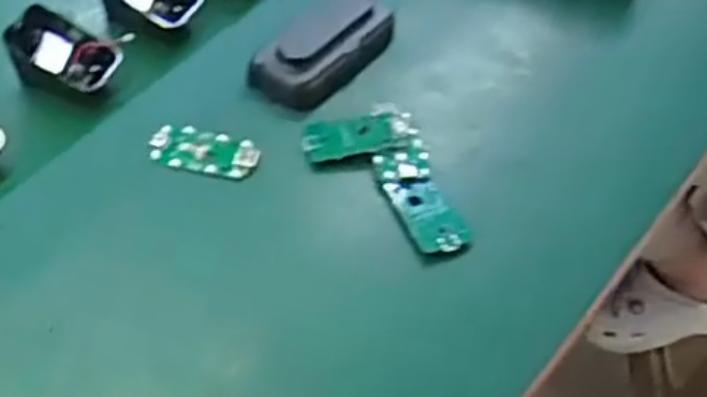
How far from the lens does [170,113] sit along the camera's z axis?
0.550 meters

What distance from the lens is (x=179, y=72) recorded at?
581 mm

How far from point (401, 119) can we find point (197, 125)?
4.97 inches

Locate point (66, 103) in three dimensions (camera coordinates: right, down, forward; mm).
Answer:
(-191, -64, 576)

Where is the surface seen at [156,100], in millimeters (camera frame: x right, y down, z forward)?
(-125, -62, 553)

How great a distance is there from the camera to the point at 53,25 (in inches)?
22.53

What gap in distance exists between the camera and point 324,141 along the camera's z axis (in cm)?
54.8

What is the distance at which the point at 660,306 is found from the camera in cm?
113.9

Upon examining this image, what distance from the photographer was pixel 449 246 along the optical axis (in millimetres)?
508

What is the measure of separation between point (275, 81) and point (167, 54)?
0.080 m

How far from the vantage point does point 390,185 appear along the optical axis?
52.8 centimetres

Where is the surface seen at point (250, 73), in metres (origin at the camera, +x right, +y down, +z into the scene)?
(-0.068, -0.079, 0.573)

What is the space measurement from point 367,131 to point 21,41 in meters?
0.227

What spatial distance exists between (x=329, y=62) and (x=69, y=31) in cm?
17.3

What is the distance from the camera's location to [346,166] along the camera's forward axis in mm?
543

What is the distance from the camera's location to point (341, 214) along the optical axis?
554 mm
